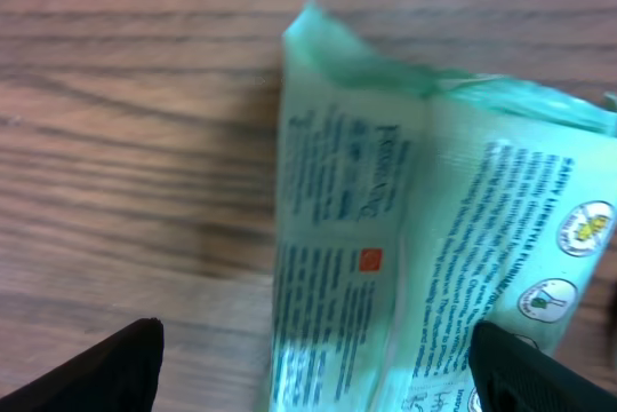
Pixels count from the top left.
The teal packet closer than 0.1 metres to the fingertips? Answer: yes
